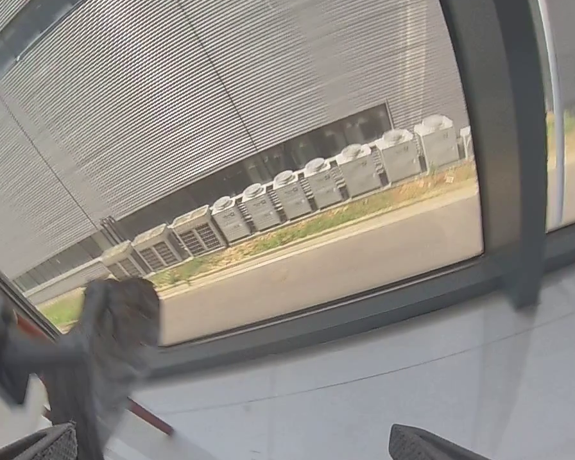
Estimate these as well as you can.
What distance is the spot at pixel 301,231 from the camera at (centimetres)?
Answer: About 82.5 cm
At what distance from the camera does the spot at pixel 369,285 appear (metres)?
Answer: About 0.917 m
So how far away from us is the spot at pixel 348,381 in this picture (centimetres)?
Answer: About 75.6 cm
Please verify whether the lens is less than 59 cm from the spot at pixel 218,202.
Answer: No
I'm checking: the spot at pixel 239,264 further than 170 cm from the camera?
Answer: No
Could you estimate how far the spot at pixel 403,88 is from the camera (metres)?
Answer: About 0.648 m
